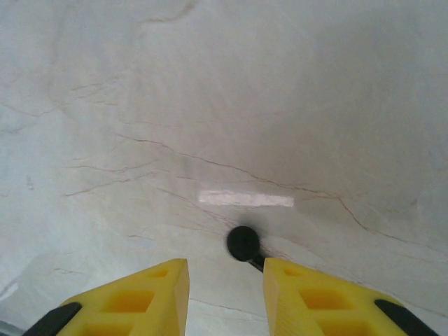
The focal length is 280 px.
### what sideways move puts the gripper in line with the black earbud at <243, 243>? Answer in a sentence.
In the left-right direction, the black earbud at <243, 243> is displaced from the claw by 0.009 metres right.

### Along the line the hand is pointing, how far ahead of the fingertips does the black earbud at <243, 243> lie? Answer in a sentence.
The approach-axis offset between the TCP and the black earbud at <243, 243> is 0.026 metres.

